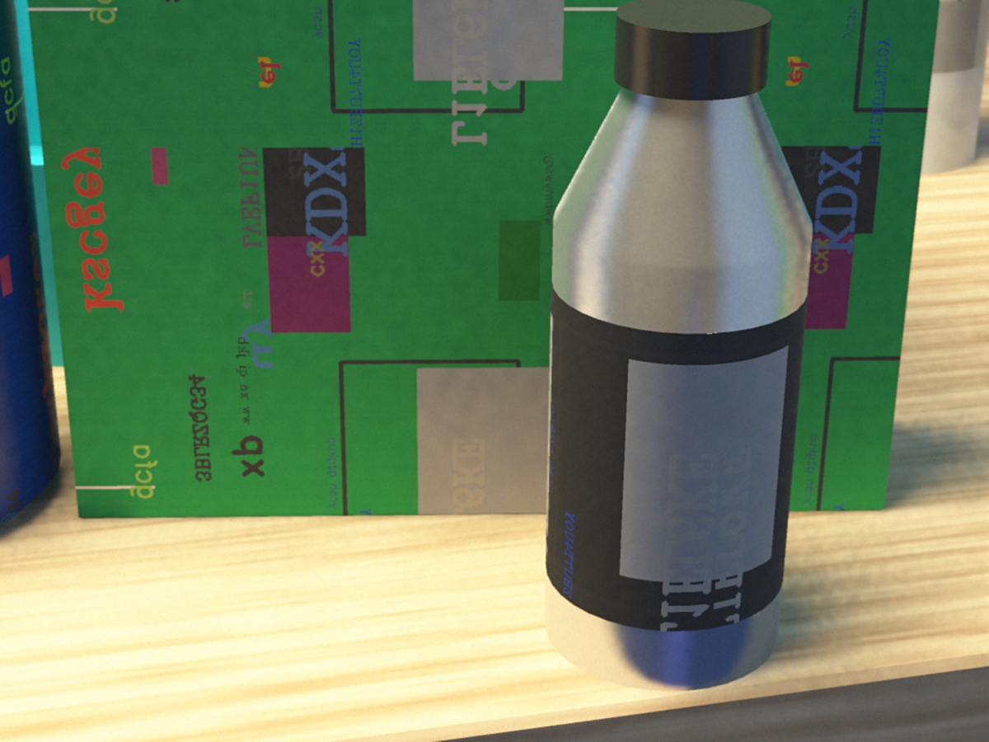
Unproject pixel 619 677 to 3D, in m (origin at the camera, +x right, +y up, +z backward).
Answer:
(0.027, -0.065, -0.387)

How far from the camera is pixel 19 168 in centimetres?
42.3

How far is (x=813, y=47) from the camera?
0.408 metres

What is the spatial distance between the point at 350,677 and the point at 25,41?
1.294ft

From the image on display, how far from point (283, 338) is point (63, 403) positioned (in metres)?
0.108

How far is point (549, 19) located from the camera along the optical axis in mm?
403

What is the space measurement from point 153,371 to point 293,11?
94 mm

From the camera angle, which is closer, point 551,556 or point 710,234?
point 710,234

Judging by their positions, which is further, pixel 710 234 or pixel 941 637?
pixel 941 637

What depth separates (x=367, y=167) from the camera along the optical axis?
1.364 feet

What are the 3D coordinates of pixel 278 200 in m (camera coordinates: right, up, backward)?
(-0.050, 0.039, -0.418)

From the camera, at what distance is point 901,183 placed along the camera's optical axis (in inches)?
16.61

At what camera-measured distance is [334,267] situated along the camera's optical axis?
0.426 m

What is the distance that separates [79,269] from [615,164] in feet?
0.460

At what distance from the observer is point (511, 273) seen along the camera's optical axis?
42.8cm

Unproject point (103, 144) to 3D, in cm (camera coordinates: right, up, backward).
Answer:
(-8.8, 5.1, -41.1)

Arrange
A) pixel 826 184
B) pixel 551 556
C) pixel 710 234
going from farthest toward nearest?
1. pixel 826 184
2. pixel 551 556
3. pixel 710 234

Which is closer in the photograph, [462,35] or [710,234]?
[710,234]

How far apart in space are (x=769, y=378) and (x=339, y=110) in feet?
0.387

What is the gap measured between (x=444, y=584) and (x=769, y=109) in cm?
13.2

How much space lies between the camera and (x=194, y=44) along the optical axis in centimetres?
40.3

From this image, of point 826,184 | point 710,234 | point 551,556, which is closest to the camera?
point 710,234

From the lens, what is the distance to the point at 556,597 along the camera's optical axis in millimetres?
395
